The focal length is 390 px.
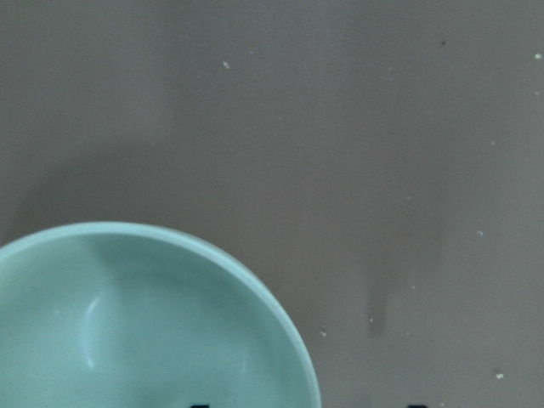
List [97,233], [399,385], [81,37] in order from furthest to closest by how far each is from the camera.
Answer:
[399,385] > [81,37] > [97,233]

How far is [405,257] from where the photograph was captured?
0.595ft

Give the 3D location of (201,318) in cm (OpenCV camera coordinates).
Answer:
(-3.3, 5.3, 17.9)

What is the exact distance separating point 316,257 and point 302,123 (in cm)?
6.1

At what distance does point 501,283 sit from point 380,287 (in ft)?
0.189

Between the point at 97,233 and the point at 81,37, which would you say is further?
the point at 81,37

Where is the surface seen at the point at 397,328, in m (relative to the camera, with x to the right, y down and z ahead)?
(0.059, 0.060, 0.186)

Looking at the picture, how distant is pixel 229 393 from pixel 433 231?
0.396 feet

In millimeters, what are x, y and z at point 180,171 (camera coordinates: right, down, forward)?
(-41, -14, 174)

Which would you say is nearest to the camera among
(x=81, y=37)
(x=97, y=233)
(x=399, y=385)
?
(x=97, y=233)

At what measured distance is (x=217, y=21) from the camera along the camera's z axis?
166 mm

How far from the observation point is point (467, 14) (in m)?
0.168

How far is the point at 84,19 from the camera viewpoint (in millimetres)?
164

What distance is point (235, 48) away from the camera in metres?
0.167

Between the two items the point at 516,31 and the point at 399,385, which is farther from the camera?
the point at 399,385

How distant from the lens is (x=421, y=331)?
18.7cm

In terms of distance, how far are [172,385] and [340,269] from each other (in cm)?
9.5

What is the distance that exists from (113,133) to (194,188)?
0.138ft

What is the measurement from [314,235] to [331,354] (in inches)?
2.31

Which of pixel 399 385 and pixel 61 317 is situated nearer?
pixel 61 317

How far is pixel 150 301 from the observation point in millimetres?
177

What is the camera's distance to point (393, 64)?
0.170 m

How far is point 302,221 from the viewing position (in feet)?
0.584
